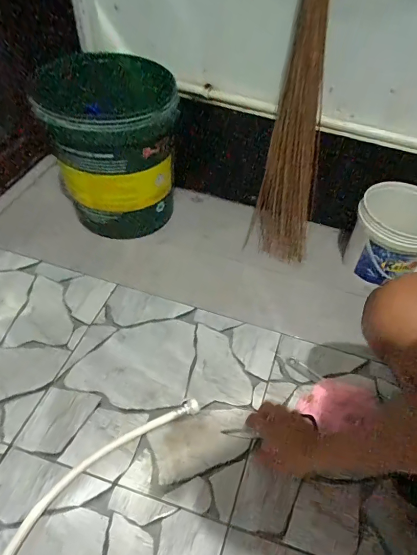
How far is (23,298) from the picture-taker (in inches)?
33.84

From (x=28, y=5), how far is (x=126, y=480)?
0.905 metres

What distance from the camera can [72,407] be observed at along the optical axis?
694mm

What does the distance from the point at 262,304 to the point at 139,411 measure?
1.559 ft

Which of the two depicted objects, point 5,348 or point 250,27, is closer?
point 5,348

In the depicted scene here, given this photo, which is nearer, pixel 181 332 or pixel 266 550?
pixel 266 550

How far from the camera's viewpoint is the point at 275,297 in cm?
101.2

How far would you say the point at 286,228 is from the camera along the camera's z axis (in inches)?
39.95

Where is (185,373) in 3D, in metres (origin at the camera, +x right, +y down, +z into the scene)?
(-0.045, 0.197, 0.745)

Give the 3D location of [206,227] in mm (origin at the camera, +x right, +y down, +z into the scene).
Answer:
(-2, -132, 1046)

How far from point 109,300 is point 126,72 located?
516 millimetres

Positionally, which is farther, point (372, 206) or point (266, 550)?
point (372, 206)

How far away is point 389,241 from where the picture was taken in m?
0.810

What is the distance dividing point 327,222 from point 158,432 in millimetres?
707

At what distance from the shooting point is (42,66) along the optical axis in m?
0.820

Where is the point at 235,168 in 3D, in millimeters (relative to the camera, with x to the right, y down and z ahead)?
(78, -303, 1099)

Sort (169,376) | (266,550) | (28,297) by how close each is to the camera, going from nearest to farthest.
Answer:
(266,550) → (169,376) → (28,297)

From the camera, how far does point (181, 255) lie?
102.8 cm

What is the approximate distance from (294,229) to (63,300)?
0.606 meters

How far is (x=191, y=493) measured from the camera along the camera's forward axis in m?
0.599

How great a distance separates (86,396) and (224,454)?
0.933ft

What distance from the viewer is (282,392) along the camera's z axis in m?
0.730

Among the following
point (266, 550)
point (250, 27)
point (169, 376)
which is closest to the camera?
point (266, 550)
